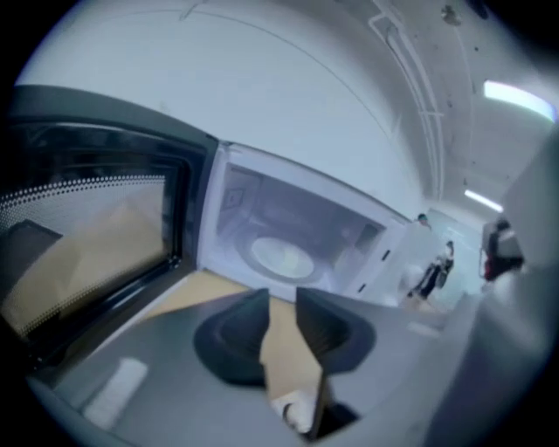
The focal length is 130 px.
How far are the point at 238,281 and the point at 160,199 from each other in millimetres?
199

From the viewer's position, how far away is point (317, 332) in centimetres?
7.1

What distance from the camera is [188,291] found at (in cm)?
18.9

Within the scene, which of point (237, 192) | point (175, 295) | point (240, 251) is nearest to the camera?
point (175, 295)

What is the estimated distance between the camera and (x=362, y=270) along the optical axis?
21.3 centimetres

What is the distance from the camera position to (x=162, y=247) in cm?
15.2

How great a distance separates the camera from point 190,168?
14.0 cm

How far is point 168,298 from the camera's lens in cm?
15.7

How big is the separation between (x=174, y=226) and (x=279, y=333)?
24.2 centimetres

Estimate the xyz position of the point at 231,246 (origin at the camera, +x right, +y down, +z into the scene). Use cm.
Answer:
(-11.7, 5.4, 28.4)

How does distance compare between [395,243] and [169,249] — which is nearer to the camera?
[169,249]

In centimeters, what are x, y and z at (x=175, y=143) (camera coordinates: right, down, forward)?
(-11.3, -8.4, 10.4)

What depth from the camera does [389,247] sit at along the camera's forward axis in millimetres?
194

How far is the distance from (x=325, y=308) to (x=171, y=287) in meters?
0.243

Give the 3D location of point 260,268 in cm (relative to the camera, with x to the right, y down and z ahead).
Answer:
(-4.2, 8.8, 24.4)

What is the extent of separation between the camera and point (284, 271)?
25.3 cm

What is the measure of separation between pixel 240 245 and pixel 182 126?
251 millimetres

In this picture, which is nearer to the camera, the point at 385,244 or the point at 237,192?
the point at 385,244

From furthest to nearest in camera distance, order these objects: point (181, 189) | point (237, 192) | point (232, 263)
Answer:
point (237, 192), point (232, 263), point (181, 189)

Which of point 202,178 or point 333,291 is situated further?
point 333,291

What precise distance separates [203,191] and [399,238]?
1.084 feet

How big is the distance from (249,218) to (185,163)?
339mm

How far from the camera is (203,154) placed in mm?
148
